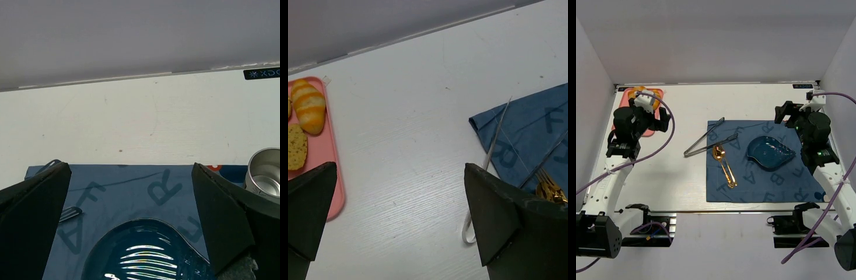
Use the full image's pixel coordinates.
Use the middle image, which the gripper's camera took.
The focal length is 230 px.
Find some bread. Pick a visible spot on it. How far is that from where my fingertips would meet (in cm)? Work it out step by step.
Where the fingertips would meet: pixel (399, 168), depth ≈ 14.9 cm
Bread: pixel (308, 105), depth ≈ 43.1 cm
Ahead = object depth − fingertip depth = 43.1 − 14.9 = 28.2 cm
Right of the fingertips ≈ -18.1 cm
Down from the fingertips ≈ -8.7 cm
Straight-line distance = √(ahead² + right² + down²) = √(28.2² + (-18.1)² + (-8.7)²) = 34.6 cm
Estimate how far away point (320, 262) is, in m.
0.345
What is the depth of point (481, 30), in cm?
56.0
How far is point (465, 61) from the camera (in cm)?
51.6
